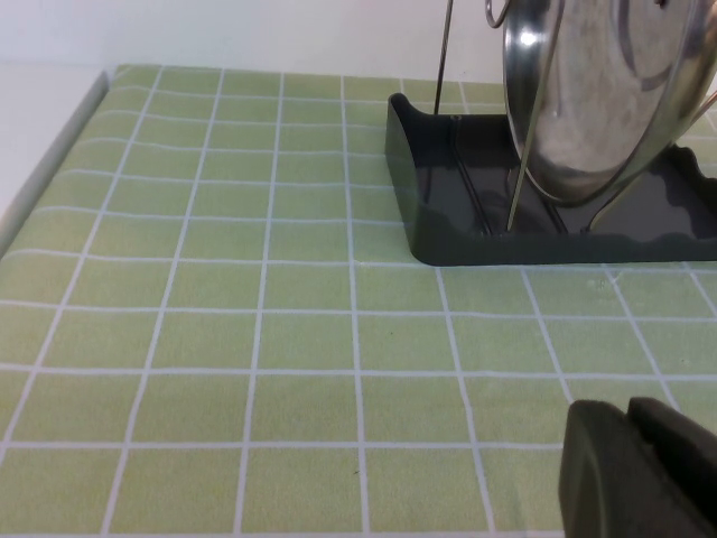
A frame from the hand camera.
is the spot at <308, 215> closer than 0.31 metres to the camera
no
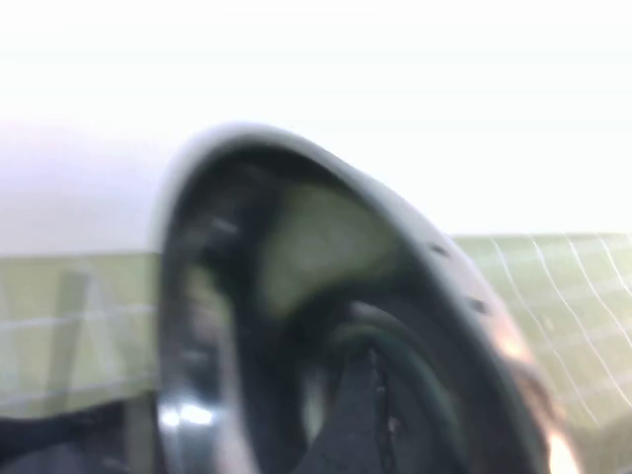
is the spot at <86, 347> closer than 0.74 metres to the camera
yes
